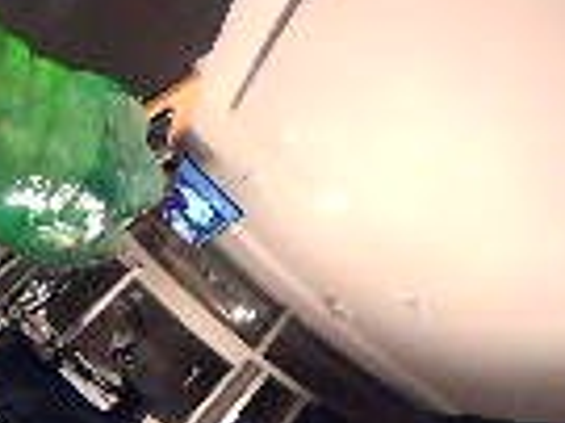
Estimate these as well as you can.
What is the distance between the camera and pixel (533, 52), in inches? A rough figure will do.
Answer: Roughly 18in from the viewpoint.
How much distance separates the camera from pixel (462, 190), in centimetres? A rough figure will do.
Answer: That's 80cm.
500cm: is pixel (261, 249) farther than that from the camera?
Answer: no
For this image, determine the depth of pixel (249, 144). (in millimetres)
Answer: Pixel (249, 144) sits about 1254mm away.
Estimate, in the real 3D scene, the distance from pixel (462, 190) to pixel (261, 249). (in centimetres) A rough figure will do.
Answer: 144cm
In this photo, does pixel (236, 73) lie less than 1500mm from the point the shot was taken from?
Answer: yes
